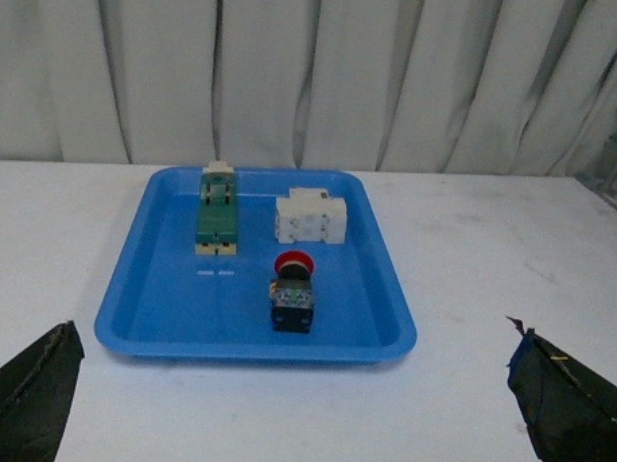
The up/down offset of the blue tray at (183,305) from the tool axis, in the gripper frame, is 25.6 centimeters down.
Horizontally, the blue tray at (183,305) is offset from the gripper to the left.
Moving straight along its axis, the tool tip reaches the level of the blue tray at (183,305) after 31.8 centimeters.
